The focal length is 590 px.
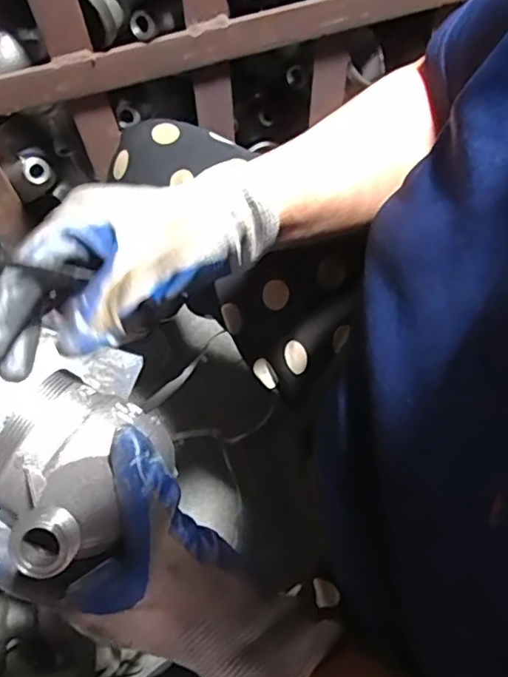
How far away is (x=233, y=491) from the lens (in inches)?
31.87

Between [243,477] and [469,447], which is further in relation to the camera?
[243,477]

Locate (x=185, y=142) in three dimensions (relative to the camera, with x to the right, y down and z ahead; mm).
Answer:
(-61, -172, 512)

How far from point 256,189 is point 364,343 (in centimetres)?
10.4

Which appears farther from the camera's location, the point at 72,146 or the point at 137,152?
the point at 72,146

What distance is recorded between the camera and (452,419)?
9.40 inches

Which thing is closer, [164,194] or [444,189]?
[444,189]

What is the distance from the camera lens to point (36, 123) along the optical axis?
0.640 m

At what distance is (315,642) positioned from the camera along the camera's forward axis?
259 mm

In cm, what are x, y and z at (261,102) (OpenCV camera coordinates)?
(0.9, -31.6, 78.6)

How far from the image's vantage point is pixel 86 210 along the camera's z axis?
0.294 metres

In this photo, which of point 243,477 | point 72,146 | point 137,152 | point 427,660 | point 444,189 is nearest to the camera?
point 427,660

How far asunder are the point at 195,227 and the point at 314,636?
20.2 centimetres

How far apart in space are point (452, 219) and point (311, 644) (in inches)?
7.83

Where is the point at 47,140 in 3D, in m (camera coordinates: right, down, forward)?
(-0.236, -0.225, 0.662)

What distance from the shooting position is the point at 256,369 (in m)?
0.533

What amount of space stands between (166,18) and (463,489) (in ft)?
1.635

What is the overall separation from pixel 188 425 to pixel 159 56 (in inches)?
18.96

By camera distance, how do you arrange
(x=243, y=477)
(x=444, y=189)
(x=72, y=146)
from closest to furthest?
1. (x=444, y=189)
2. (x=72, y=146)
3. (x=243, y=477)

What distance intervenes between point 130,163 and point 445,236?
1.107 feet

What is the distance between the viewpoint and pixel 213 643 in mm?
253

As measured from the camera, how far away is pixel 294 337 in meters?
0.491

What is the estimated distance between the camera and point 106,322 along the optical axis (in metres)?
0.287
